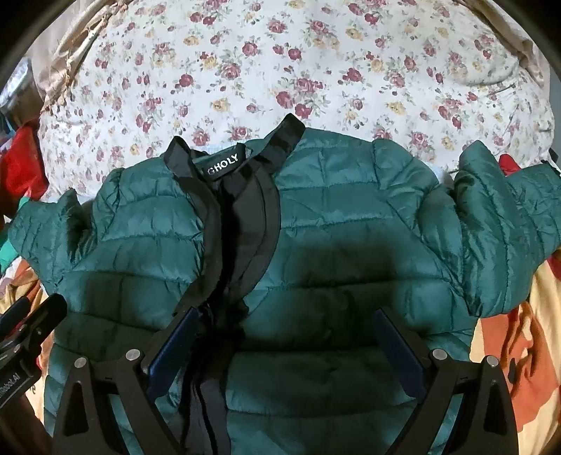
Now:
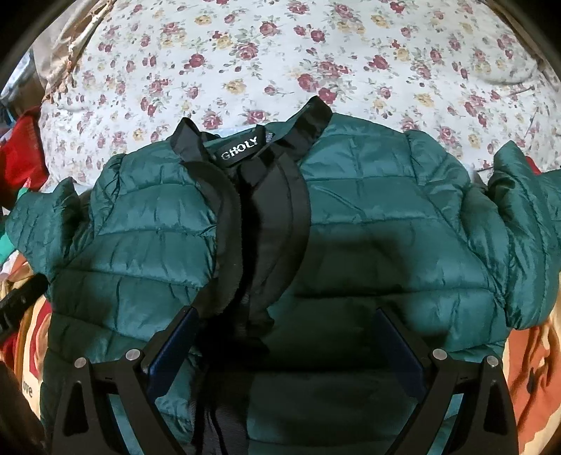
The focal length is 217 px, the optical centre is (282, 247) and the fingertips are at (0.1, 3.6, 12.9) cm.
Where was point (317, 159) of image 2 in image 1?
[290, 171]
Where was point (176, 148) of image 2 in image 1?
[169, 164]
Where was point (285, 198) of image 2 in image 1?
[260, 206]
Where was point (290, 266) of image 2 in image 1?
[262, 263]
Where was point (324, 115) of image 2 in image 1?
[297, 131]
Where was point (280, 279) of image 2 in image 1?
[254, 274]
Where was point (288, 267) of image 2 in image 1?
[261, 264]
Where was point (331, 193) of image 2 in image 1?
[299, 201]
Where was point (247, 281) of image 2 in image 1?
[227, 276]
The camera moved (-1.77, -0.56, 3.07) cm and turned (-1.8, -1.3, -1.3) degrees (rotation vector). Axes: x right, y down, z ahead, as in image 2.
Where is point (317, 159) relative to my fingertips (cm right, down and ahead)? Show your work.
In image 1: (290, 171)
Lens distortion: too large to triangulate
Depth by eye ≈ 18.4 cm
Right of the camera ≈ 3.2 cm
Down from the camera ≈ -8.0 cm
From the fingertips = (right, down, depth) - fingertips = (3.2, -8.0, 18.4) - (0.1, 3.6, 12.9) = (3.1, -11.6, 5.5) cm
Between the fingers? no
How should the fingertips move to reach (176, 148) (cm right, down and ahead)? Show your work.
In image 1: (169, 164)
Lens distortion: too large to triangulate
Depth by eye ≈ 19.3 cm
Right of the camera ≈ -11.3 cm
Down from the camera ≈ -10.5 cm
From the fingertips = (right, down, depth) - fingertips = (-11.3, -10.5, 19.3) - (0.1, 3.6, 12.9) = (-11.4, -14.1, 6.4) cm
Between the fingers? no
